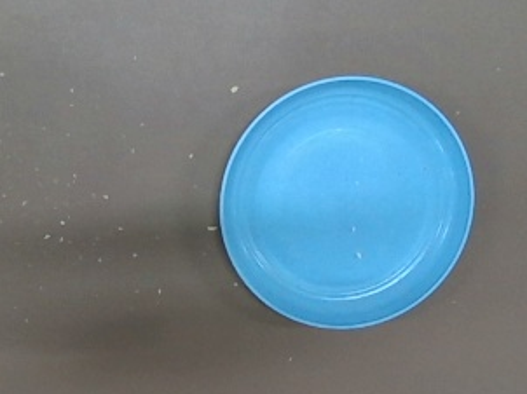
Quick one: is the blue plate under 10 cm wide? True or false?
false
